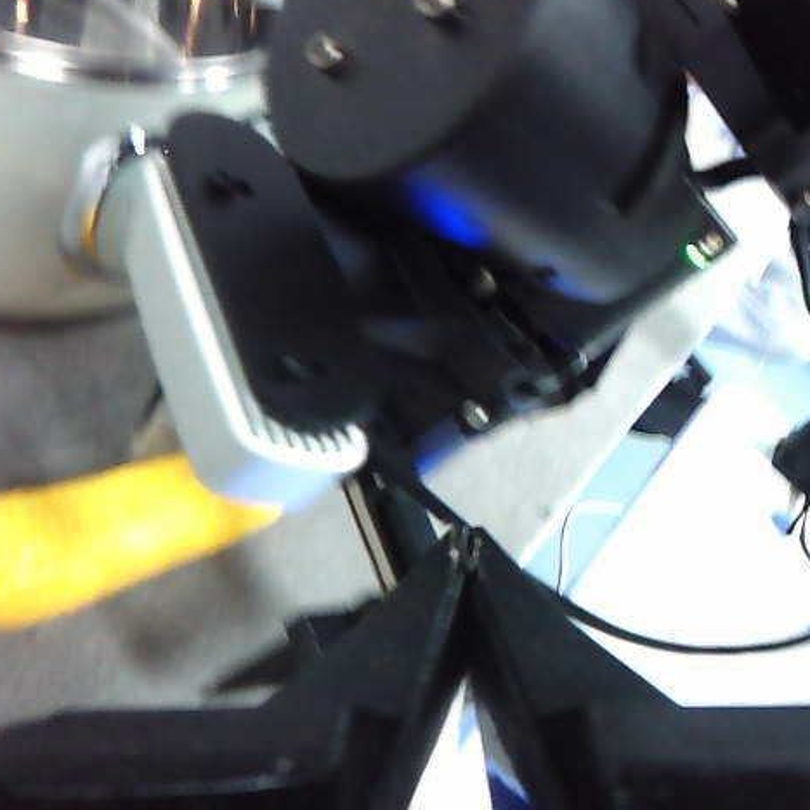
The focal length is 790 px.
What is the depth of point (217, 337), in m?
0.140
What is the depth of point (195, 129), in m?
0.158
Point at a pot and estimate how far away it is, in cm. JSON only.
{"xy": [2, 170], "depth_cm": 25.7}
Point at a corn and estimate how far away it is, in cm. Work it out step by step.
Pixel: (73, 540)
Edges: (81, 477), (114, 592)
Span in the image = √((114 − 81)² + (592 − 477)²) = 120 px
Real span ≈ 4.2 cm
Distance = focal length × real span ÷ span in the image = 790 × 4.2 ÷ 120 = 27.6 cm
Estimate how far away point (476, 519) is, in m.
0.390
